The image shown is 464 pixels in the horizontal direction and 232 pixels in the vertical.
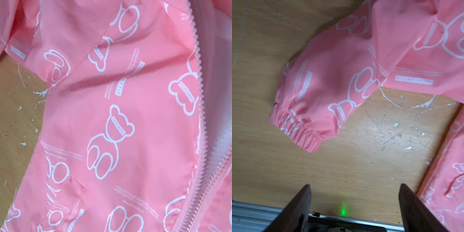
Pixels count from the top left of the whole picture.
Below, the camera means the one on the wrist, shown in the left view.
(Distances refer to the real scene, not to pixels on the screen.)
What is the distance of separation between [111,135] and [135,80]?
5.4cm

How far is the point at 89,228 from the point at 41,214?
0.260ft

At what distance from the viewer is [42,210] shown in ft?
1.02

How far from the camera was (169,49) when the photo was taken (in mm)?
232

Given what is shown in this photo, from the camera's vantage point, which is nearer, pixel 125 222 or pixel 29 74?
pixel 125 222

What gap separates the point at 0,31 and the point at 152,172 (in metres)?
0.29

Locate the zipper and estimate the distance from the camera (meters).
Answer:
(190, 228), 0.199 meters

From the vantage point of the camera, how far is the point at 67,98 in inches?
10.69

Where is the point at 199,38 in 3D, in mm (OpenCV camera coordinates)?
(54, -44, 161)

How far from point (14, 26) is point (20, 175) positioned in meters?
0.18

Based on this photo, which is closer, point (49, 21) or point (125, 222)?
point (125, 222)

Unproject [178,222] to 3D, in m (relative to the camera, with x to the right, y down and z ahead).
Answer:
(0.054, 0.084, 0.202)

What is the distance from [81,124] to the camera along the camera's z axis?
0.27 m

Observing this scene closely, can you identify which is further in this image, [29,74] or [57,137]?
[29,74]

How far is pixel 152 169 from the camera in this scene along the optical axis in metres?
0.23

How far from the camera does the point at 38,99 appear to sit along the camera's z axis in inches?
14.01

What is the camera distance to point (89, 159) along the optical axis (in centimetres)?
26.4

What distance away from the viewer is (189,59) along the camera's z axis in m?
0.22
